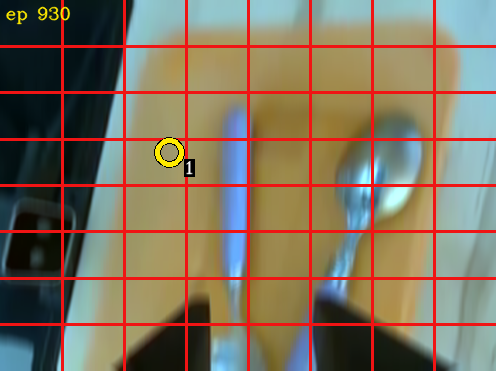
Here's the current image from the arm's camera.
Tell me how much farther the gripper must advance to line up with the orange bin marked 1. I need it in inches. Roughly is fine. 7
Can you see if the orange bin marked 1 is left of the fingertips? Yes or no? Yes
